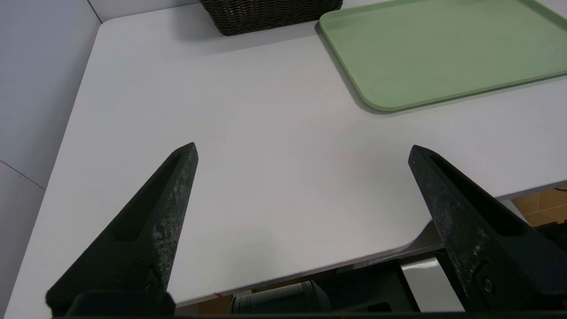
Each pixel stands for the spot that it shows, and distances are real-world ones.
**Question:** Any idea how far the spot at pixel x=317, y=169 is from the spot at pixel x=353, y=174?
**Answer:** 4.2 cm

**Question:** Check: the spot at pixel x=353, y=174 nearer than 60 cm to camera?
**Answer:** yes

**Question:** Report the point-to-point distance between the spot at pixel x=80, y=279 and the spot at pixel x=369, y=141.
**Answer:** 33.3 cm

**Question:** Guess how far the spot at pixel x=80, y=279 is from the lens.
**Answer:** 6.2 cm

